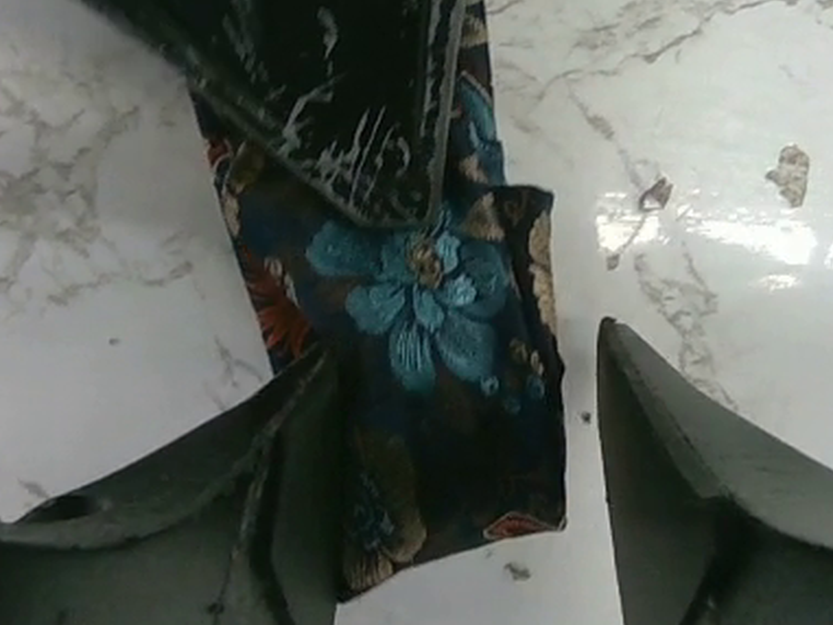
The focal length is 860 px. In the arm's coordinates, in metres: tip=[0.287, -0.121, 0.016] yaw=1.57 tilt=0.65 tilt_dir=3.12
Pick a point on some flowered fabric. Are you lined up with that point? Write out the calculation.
Flowered fabric: at (438, 313)
Spot straight below the gripper: (477, 346)
Offset right in the image ≈ -0.006 m
Offset up in the image ≈ 0.013 m
Image right, in the arm's axes = (cos(yaw), sin(yaw)) = (cos(1.57), sin(1.57)) = (0.001, 1.000)
Image up, in the arm's axes = (-sin(yaw), cos(yaw)) = (-1.000, 0.001)
Move = offset right × image right + offset up × image up = -0.006 × (0.001, 1.000) + 0.013 × (-1.000, 0.001) = (-0.013, -0.006) m
New position = tip + move = (0.287, -0.121) + (-0.013, -0.006) = (0.274, -0.127) m
Length of the move = √((-0.013)² + (-0.006)²) = 0.014 m
Lined up (within 0.02 m)? 0.014 < 0.02, so yes
